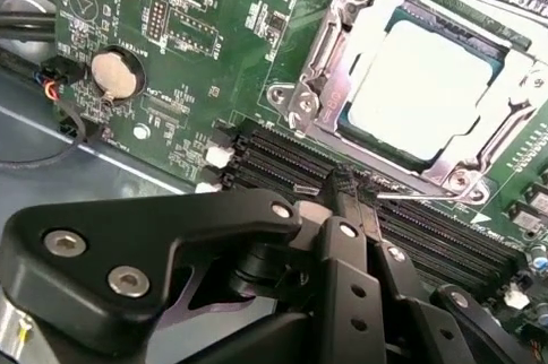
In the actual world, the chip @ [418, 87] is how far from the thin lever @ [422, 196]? Approx. 0.051 meters
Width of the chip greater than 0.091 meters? No
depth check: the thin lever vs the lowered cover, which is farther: The thin lever
